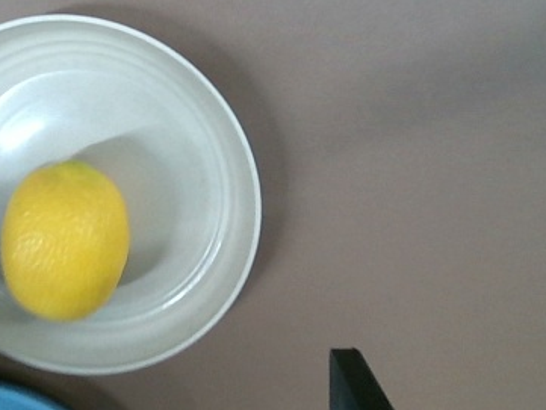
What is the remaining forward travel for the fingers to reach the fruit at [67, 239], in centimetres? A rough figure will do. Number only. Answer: 11
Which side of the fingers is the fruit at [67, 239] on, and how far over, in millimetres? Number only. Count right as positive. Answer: -48
